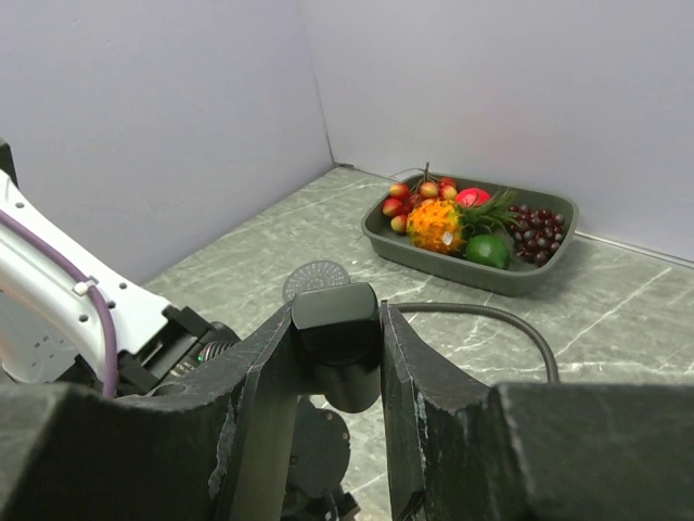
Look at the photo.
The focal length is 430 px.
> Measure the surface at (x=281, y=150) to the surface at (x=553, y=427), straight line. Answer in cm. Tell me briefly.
It's about 108.0 cm.
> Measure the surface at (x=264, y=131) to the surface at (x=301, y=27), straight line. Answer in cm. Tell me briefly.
It's about 25.5 cm.
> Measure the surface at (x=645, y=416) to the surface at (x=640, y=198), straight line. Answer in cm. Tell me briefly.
It's about 80.8 cm.
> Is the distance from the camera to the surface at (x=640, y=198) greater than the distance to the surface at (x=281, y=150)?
no
